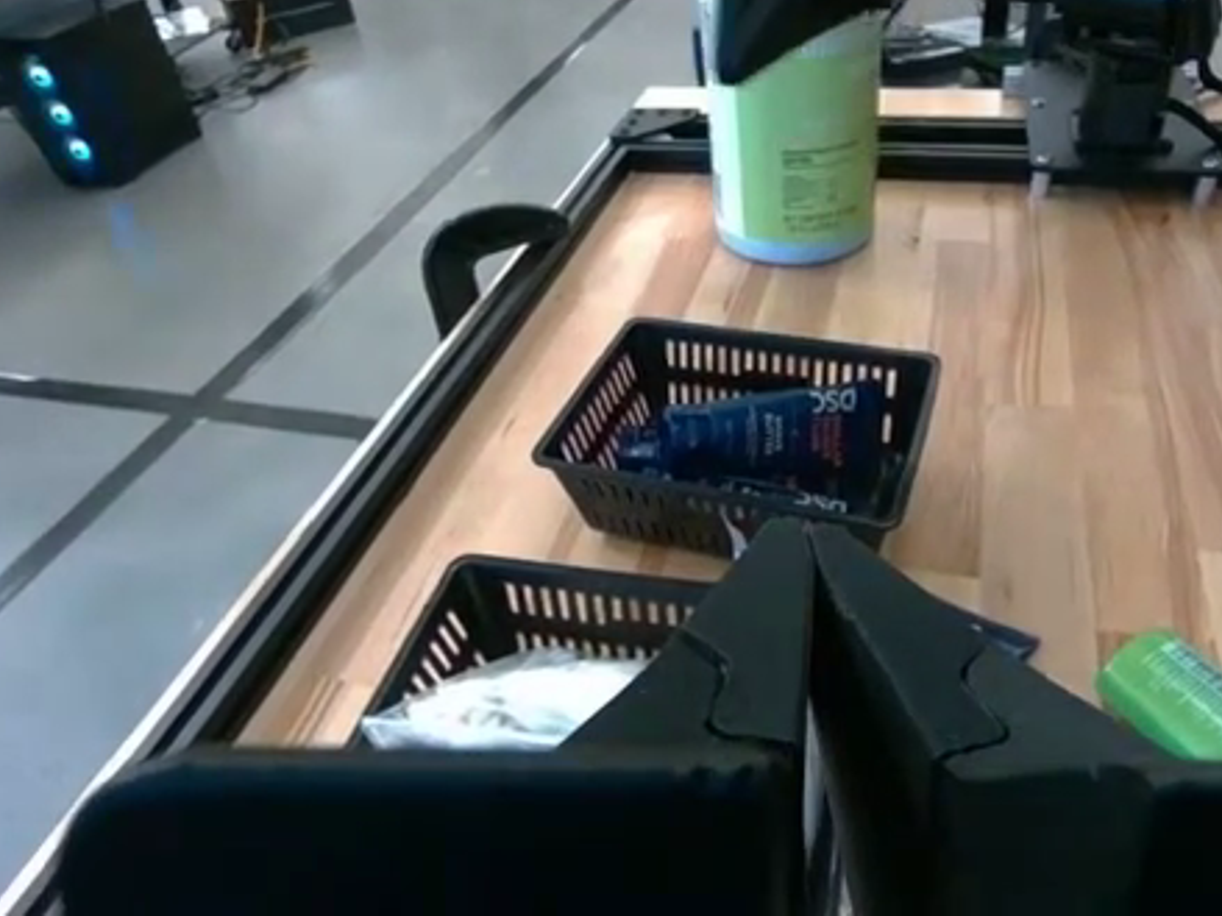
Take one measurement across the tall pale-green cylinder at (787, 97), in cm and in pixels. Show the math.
Real span ≈ 10.3 cm
Endpoints: (707, 103), (879, 92)
Span in pixels = √((879 - 707)² + (103 - 92)²) = 172 px
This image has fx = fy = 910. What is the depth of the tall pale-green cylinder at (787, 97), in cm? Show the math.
Depth = focal length · real span / span in pixels = 910 · 10.3 / 172 = 54.5 cm
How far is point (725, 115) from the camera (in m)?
0.543
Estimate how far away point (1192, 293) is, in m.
0.525
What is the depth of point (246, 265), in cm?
256.5
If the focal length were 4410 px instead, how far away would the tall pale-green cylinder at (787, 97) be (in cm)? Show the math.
Depth = focal length · real span / span in pixels = 4410 · 10.3 / 172 = 264.1 cm
